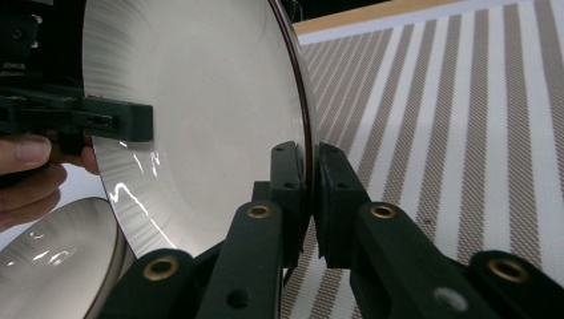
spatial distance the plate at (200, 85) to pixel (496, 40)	257 millimeters
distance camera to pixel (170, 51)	167 millimeters
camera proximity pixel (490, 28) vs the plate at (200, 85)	The plate at (200, 85)
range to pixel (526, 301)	48 millimeters
